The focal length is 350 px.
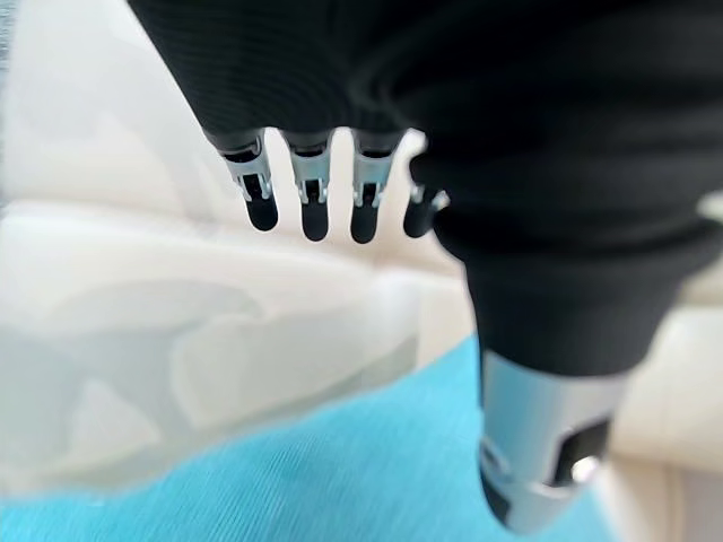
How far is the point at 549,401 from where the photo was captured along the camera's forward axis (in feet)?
0.21

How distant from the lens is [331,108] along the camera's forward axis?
0.08m

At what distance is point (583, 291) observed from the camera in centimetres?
5.3

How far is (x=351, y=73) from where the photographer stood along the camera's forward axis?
0.07 metres

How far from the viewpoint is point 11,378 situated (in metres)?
0.19

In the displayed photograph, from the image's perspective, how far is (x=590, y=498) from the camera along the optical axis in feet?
0.55

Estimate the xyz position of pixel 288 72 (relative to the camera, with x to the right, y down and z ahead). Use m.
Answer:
(-0.016, -0.042, 0.069)

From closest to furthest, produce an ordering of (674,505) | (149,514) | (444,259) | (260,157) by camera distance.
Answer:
(149,514)
(260,157)
(444,259)
(674,505)

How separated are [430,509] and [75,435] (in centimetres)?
20.8

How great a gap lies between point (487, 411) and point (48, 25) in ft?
0.93

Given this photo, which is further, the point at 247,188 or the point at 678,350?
the point at 678,350

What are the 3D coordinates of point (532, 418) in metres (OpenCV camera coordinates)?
(0.030, 0.024, 0.066)

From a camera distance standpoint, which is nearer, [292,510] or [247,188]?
[292,510]

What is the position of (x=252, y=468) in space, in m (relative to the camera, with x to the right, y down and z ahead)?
(-0.041, 0.061, 0.123)

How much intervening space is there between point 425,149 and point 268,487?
4.51 inches

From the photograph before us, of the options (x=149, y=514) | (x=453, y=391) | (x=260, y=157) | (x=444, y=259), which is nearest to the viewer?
(x=149, y=514)

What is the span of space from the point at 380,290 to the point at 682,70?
0.28 m

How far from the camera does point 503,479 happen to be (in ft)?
0.25

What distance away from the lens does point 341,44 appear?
0.06m

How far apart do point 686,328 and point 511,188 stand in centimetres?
52.8

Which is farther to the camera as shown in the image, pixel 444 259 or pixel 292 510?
pixel 444 259

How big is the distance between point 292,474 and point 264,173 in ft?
0.38

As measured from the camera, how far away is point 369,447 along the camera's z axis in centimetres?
14.2
